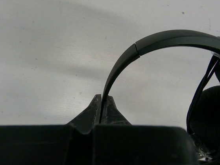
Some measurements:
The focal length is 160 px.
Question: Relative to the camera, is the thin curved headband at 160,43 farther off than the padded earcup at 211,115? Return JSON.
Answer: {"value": false}

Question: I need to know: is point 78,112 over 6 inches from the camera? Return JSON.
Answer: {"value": true}

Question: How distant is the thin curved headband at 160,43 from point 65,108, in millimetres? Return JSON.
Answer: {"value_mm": 319}

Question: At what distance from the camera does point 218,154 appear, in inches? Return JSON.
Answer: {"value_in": 6.1}

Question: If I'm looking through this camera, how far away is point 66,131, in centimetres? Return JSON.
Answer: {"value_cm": 3.9}

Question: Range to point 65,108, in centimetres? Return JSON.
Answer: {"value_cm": 37.2}

